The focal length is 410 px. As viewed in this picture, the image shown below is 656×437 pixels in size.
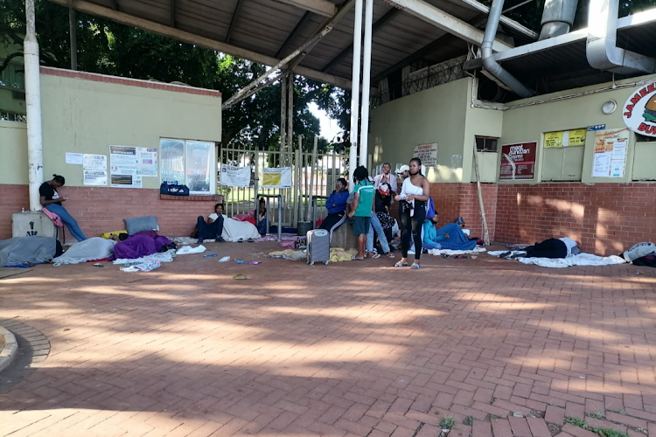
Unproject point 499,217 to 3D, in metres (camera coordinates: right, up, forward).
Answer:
(4.34, 0.03, 10.35)

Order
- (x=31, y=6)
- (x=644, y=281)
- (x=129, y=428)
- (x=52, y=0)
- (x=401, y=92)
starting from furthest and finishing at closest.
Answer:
1. (x=401, y=92)
2. (x=52, y=0)
3. (x=31, y=6)
4. (x=644, y=281)
5. (x=129, y=428)

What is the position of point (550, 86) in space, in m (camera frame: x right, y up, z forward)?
(5.56, 3.29, 10.24)

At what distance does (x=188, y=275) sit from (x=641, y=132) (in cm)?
842

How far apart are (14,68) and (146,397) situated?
1601 centimetres

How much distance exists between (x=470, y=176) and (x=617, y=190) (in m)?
3.08

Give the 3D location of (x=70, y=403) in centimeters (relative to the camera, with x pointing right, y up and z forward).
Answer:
(-170, -122, 270)

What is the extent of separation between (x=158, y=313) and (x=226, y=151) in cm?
691

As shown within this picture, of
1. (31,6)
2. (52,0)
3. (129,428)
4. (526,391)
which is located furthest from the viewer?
(52,0)

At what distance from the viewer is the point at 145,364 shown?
10.8 ft

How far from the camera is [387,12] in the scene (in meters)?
9.84

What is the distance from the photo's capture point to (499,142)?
33.8ft

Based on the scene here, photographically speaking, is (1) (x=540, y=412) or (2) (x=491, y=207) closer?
(1) (x=540, y=412)

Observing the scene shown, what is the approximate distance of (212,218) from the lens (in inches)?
392

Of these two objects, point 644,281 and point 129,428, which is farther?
point 644,281

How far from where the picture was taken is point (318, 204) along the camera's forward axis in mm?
13359

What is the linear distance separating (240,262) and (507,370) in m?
5.09

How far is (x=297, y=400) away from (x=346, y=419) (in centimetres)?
39

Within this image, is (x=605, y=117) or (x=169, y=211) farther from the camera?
(x=169, y=211)

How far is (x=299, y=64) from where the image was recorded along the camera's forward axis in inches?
531

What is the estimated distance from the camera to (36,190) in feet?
26.7

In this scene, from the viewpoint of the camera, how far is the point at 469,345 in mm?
3730

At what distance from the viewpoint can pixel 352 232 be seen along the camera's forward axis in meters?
8.45
